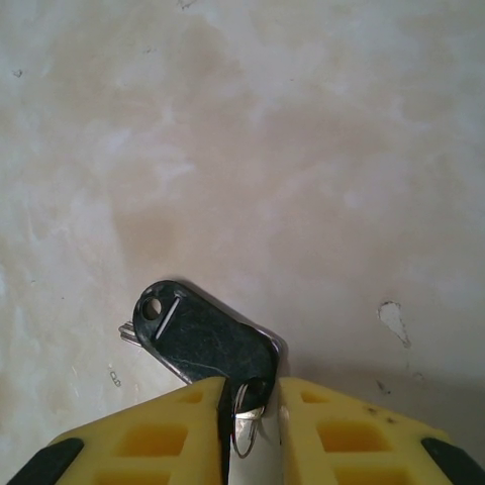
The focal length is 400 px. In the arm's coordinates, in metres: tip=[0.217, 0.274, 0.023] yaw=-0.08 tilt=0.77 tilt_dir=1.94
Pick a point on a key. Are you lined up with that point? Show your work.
Key: at (195, 338)
Where the gripper would land, going straight down: (269, 391)
Offset right in the picture ~ -0.021 m
Offset up in the picture ~ 0.014 m
Picture right, in the arm's axes = (cos(yaw), sin(yaw)) = (cos(-0.08), sin(-0.08)) = (0.997, -0.080)
Picture up, in the arm's axes = (-sin(yaw), cos(yaw)) = (0.080, 0.997)
Move = offset right * picture right + offset up * picture up = -0.021 * (0.997, -0.080) + 0.014 * (0.080, 0.997) = (-0.020, 0.016) m
New position = tip + move = (0.217, 0.274) + (-0.020, 0.016) = (0.197, 0.290) m
Length of the move = sqrt((-0.020)**2 + 0.016**2) = 0.026 m
Lined up (within 0.02 m)? 0.026 >= 0.02, so no
